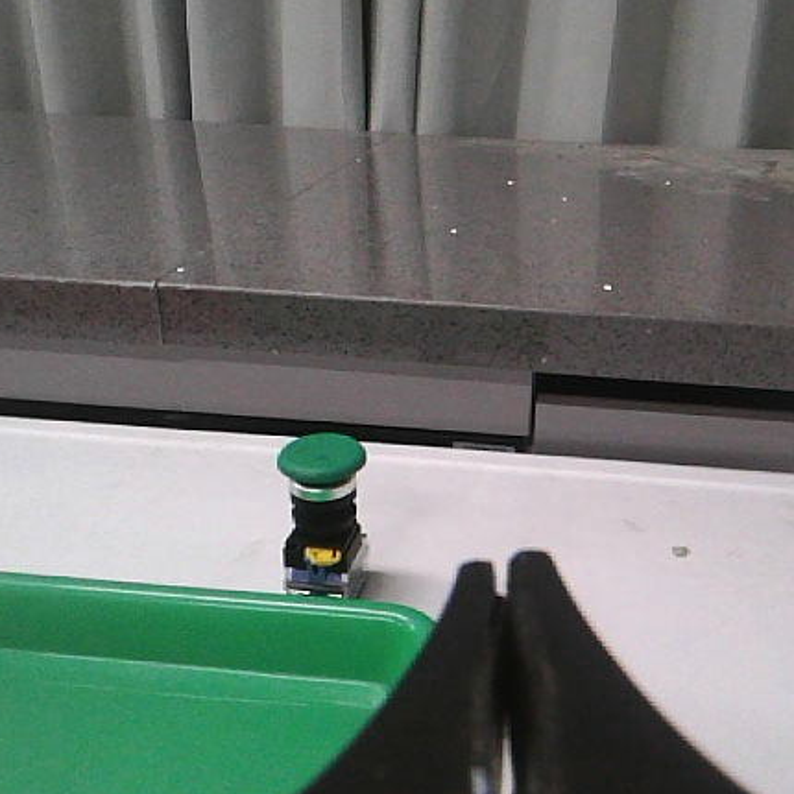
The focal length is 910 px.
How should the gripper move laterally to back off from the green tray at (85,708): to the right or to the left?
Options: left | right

right

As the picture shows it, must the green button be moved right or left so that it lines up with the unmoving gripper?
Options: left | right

right

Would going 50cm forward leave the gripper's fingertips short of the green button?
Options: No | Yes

No

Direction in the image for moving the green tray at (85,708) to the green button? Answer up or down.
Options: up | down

up

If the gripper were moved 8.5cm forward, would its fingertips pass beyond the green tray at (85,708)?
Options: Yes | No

No

